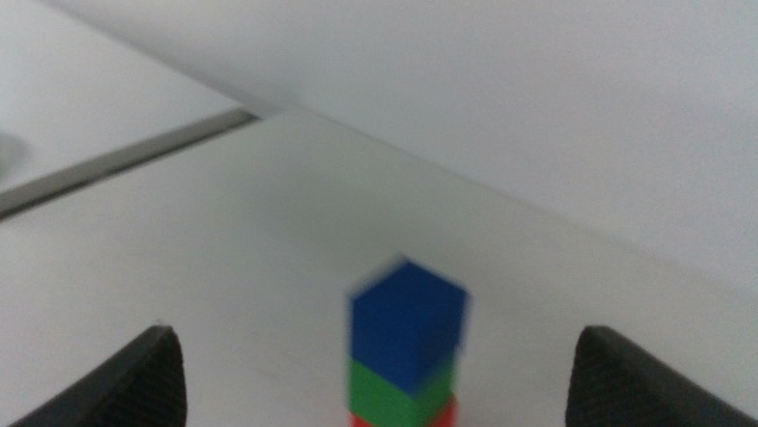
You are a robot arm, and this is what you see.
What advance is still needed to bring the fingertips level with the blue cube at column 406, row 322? 18.8 cm.
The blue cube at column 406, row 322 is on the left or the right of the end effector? Right.
